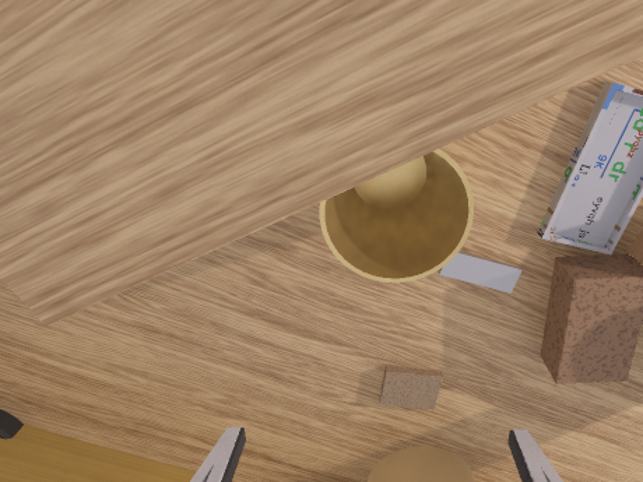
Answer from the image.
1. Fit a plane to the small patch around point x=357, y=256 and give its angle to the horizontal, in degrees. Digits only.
81
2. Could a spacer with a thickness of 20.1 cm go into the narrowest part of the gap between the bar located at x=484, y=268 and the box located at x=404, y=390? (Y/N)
N
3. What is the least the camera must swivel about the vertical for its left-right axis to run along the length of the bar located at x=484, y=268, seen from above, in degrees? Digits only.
14
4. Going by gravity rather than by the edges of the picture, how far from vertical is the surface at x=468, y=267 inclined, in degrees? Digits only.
90
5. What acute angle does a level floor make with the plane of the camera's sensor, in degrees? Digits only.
25
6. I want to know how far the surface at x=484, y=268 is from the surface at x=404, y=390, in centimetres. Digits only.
14.2
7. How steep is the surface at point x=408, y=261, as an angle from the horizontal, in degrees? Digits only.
81
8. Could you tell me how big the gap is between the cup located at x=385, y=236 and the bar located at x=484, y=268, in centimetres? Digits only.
4.9
